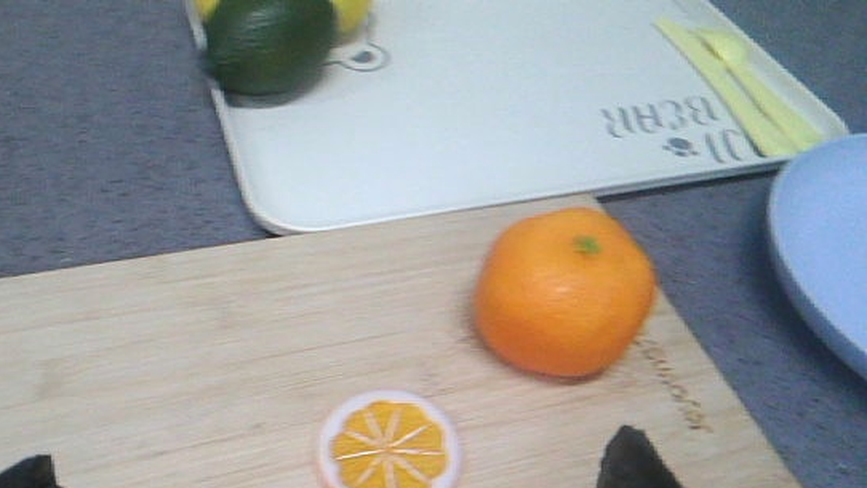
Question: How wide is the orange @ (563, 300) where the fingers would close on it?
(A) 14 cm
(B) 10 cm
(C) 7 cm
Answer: C

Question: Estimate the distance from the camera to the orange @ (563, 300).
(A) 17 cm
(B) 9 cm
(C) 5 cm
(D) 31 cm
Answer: D

